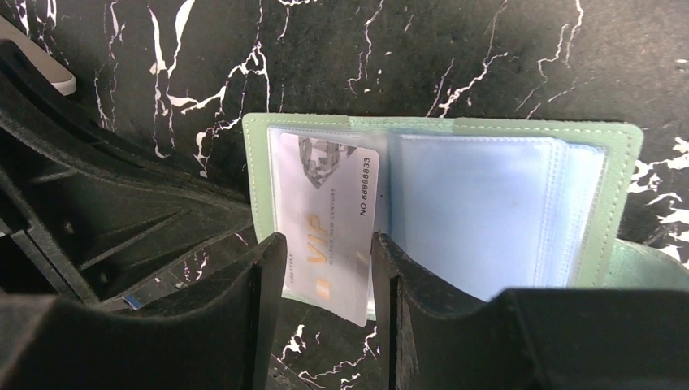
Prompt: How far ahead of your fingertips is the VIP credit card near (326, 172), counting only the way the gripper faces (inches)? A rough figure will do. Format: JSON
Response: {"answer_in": 1}

